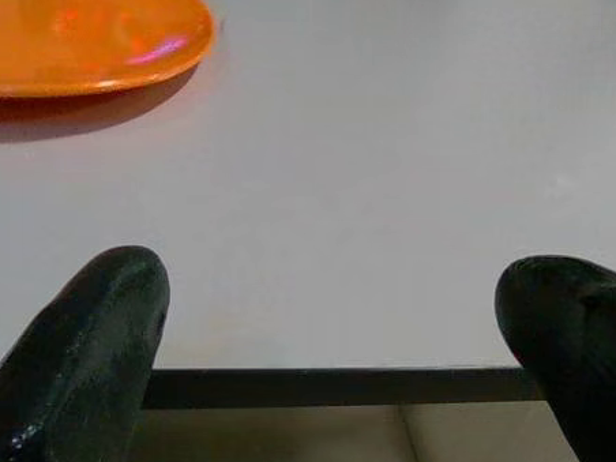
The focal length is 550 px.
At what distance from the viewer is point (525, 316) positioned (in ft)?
0.308

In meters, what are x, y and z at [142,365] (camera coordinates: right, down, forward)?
(-0.026, 0.021, 0.086)

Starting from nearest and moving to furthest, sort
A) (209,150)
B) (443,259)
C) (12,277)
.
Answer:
(12,277)
(443,259)
(209,150)

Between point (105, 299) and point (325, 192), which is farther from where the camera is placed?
point (325, 192)

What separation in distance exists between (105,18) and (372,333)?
265 millimetres

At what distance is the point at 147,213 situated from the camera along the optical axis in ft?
0.649

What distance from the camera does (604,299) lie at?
7.6 centimetres

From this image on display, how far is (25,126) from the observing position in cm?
22.9

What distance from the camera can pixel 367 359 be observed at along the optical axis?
0.158 meters

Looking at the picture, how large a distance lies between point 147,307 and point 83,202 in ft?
0.406

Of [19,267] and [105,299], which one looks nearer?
[105,299]

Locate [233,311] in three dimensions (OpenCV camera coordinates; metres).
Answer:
(-0.023, 0.024, 0.165)

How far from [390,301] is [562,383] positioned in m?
0.095

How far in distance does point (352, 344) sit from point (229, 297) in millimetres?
40

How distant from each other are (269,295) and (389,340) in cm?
3.9

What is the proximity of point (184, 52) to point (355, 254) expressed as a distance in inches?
6.11

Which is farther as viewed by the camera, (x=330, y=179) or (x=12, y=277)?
(x=330, y=179)

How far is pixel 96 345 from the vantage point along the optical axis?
0.227 ft

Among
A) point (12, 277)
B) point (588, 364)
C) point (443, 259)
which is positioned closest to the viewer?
point (588, 364)

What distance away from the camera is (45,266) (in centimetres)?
17.0

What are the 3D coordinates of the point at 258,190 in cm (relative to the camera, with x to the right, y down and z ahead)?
(-2.0, -1.6, 22.0)

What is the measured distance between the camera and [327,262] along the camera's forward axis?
7.48 inches

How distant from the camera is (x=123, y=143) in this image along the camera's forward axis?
0.232 metres
